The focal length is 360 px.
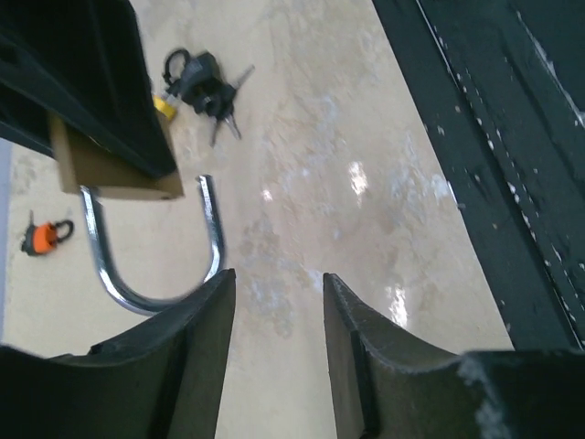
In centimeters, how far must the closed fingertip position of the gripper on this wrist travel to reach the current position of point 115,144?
9.1

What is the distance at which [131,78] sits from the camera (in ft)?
0.539

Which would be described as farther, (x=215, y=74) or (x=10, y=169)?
(x=10, y=169)

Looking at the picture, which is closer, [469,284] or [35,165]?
[469,284]

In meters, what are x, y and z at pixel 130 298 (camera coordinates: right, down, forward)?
(-0.069, 0.031, 0.145)

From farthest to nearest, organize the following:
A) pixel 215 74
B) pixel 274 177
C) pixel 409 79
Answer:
pixel 215 74
pixel 274 177
pixel 409 79

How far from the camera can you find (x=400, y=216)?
1.044 feet

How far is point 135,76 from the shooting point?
0.165 meters

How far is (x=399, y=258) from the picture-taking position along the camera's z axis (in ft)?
1.021

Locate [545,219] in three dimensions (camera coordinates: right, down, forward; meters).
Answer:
(0.186, -0.003, 0.265)

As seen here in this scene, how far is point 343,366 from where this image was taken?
90mm

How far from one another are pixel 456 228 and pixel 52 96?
0.925 feet

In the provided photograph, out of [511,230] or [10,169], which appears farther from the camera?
[10,169]

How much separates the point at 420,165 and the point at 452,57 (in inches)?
4.13

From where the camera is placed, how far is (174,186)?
0.186 meters

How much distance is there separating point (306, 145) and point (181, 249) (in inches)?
7.69

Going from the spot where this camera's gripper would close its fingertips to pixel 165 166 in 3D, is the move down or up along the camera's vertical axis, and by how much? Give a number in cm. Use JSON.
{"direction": "up", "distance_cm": 5.2}

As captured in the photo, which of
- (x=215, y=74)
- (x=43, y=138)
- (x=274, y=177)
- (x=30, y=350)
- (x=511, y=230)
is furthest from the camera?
(x=30, y=350)

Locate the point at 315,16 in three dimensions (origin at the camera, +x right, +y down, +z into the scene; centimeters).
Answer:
(2.0, -23.8, 40.9)

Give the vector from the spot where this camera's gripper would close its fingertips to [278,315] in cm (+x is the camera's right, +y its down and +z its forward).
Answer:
(-1.2, 6.7, 20.6)

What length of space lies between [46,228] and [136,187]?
0.493 metres

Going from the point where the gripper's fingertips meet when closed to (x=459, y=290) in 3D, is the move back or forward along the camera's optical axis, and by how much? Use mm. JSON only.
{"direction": "forward", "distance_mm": 137}

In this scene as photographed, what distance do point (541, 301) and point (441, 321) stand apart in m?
0.073

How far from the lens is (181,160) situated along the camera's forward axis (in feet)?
1.512

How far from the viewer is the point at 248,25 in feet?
1.495

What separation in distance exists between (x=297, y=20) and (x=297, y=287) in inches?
12.24

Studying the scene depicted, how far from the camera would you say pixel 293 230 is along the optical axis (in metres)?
0.365
